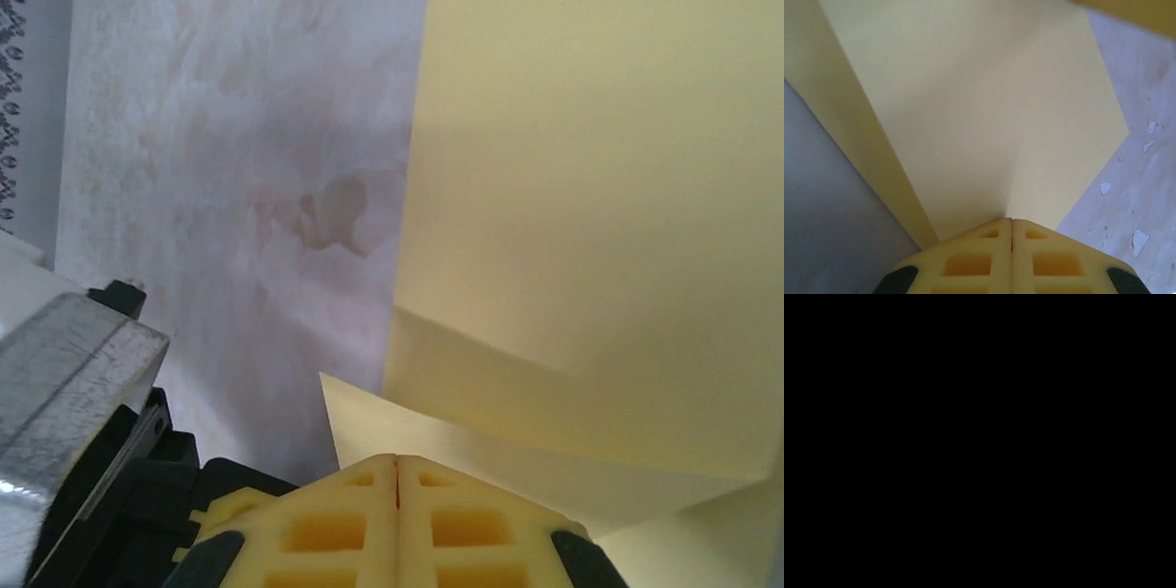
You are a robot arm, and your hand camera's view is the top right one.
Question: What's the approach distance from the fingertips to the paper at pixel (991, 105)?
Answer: Along the tool axis, the paper at pixel (991, 105) sits beyond the tool tip by 1.4 cm.

